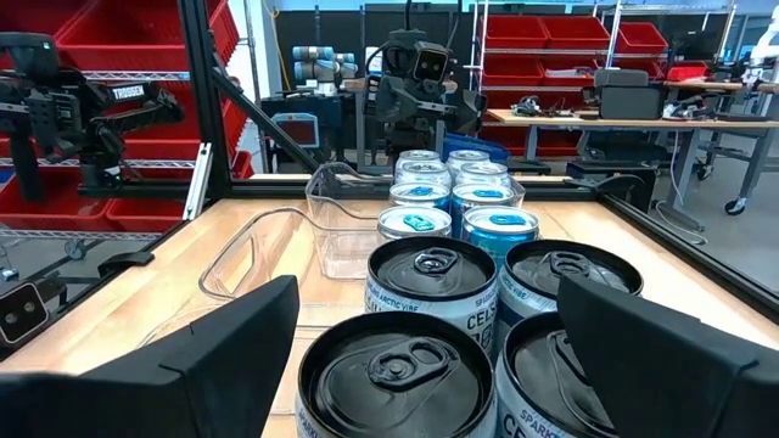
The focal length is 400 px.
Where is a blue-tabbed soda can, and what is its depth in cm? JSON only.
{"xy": [409, 194], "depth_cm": 34.2}
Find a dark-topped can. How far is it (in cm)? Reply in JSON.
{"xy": [396, 377], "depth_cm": 11.7}
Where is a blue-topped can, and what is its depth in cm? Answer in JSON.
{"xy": [499, 226], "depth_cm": 27.0}
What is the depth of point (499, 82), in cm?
391.3
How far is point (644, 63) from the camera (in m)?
4.300
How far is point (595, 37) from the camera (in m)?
4.095
